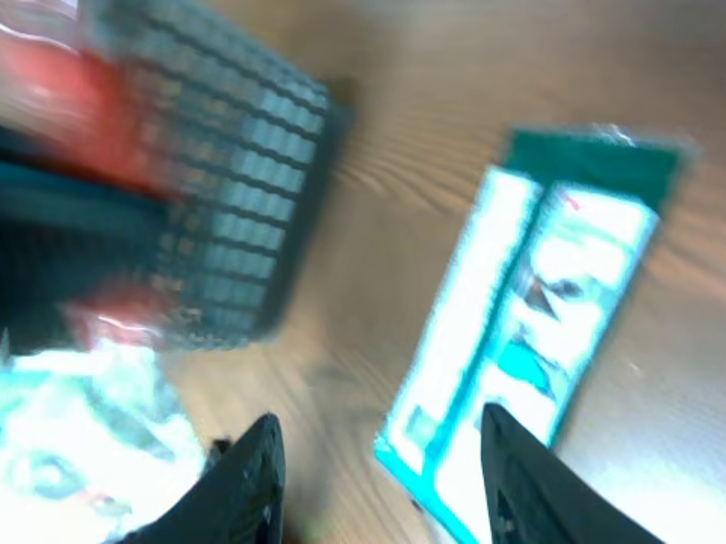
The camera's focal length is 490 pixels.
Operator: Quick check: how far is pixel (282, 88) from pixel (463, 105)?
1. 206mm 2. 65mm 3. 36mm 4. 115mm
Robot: 1
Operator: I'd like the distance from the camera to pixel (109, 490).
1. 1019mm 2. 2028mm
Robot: 1
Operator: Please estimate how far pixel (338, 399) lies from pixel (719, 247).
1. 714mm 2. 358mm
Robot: 2
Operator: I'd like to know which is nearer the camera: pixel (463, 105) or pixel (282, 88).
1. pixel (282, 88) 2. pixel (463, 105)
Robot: 2
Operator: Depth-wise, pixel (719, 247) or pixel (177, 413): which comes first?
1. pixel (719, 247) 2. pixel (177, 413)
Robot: 1
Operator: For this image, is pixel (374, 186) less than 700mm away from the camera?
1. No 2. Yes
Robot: 2
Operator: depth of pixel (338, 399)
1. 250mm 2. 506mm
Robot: 2
